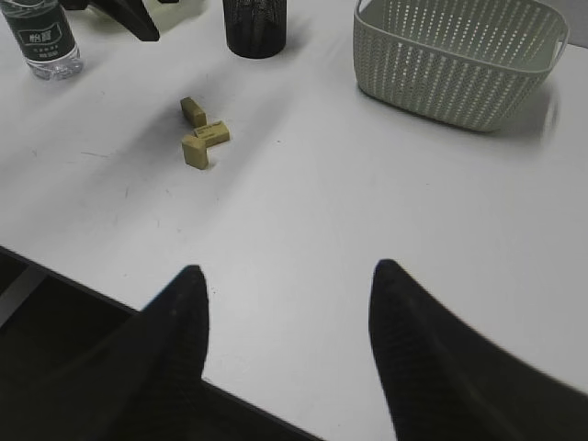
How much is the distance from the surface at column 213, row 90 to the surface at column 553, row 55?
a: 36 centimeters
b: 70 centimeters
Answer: a
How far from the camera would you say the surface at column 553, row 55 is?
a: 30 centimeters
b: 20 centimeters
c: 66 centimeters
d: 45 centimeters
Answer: d
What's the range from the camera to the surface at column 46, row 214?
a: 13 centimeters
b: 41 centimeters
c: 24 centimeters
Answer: b
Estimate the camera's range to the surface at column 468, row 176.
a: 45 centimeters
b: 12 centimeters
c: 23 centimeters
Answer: a
